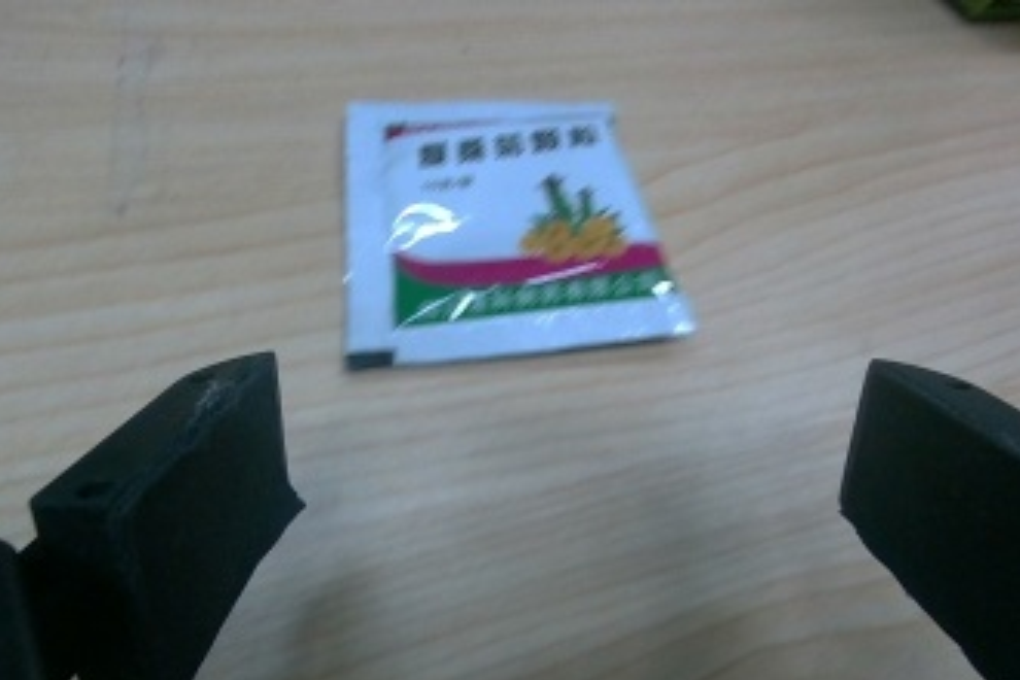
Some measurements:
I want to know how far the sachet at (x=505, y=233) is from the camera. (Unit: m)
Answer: 0.148 m
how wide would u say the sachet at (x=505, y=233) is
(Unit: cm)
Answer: 6.9 cm
